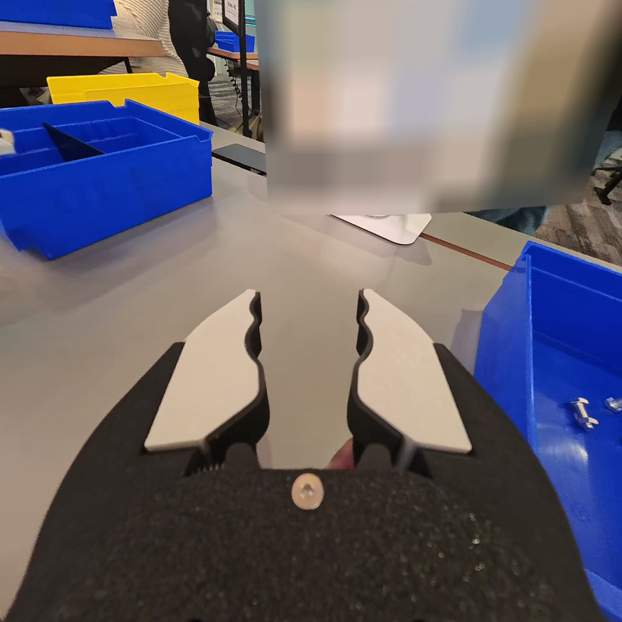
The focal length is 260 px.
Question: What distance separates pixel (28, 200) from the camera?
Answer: 27.4 cm.

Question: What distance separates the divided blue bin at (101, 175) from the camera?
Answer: 31.5 cm.

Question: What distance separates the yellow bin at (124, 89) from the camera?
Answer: 51.6 cm.

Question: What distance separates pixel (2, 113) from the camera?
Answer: 35.9 cm.

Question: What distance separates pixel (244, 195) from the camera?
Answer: 50.0 cm.

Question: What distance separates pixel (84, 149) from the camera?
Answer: 37.4 cm.

